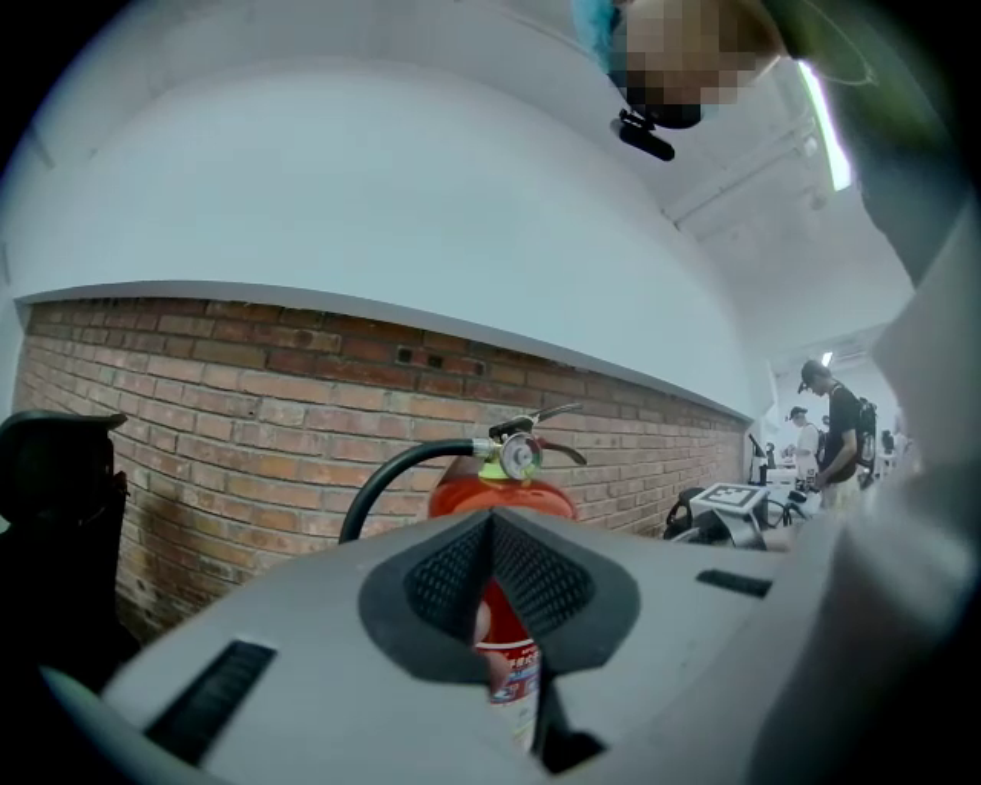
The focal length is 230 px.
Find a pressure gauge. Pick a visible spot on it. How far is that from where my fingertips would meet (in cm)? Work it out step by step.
Where the fingertips would meet: pixel (505, 500), depth ≈ 11.0 cm
Pressure gauge: pixel (518, 454), depth ≈ 17.9 cm
Ahead = object depth − fingertip depth = 17.9 − 11.0 = 6.9 cm
Right of the fingertips ≈ 1.5 cm
Down from the fingertips ≈ -0.6 cm
Total distance = √(ahead² + right² + down²) = √(6.9² + 1.5² + (-0.6)²) = 7.1 cm
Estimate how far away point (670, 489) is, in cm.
92.3
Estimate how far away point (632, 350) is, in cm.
67.6
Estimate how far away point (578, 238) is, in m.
0.647
